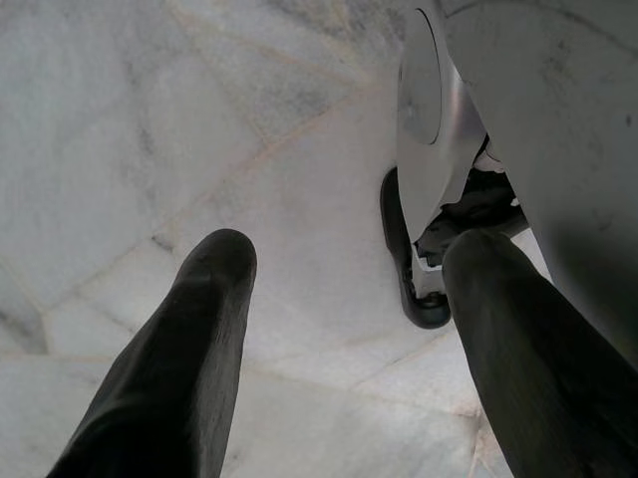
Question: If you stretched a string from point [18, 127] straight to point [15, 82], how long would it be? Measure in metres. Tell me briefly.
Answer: Approximately 0.055 m.

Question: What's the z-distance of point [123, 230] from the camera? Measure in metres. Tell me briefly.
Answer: 0.504 m, roughly.

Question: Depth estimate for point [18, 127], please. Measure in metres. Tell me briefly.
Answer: Maybe 0.491 m.

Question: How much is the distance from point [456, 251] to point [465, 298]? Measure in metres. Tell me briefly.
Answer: Roughly 0.013 m in a straight line.

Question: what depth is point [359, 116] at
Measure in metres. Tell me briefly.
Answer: It's 0.471 m away.

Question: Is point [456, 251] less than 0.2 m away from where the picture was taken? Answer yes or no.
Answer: Yes

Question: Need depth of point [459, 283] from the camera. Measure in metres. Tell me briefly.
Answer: 0.094 m or so.

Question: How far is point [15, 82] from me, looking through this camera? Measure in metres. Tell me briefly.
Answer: Somewhere near 0.484 m.

